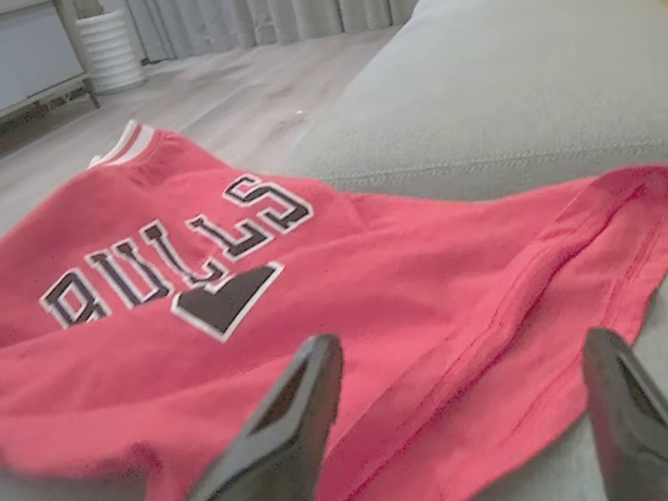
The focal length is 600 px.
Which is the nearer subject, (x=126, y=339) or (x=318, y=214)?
(x=126, y=339)

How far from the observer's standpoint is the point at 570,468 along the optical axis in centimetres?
18.2

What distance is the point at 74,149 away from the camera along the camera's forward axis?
8.263 feet

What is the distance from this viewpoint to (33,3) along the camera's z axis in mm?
2866

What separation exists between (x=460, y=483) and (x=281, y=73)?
3.020m

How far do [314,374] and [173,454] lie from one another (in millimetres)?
108

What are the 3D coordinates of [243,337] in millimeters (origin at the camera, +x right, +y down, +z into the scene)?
(-39, 39, 271)

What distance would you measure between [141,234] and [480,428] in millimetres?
250

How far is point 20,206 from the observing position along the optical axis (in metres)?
1.999

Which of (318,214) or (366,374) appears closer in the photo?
(366,374)

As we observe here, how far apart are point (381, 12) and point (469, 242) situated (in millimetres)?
3677

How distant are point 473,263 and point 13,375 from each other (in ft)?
0.717

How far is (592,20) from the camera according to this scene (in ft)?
2.969

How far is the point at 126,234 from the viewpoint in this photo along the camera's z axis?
0.376m

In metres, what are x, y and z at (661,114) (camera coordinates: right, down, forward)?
(0.313, -0.133, 0.539)

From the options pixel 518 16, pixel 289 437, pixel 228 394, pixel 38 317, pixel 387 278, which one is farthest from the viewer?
pixel 518 16

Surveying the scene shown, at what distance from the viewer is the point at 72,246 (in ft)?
1.198

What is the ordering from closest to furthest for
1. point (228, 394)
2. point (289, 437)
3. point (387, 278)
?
point (289, 437)
point (228, 394)
point (387, 278)

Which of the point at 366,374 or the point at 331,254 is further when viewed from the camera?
the point at 331,254

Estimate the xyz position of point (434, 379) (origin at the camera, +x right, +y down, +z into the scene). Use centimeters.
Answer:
(3.5, 4.6, 20.9)

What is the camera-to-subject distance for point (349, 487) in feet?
0.611

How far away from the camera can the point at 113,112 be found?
9.949 ft

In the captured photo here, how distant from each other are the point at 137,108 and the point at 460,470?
3.007m
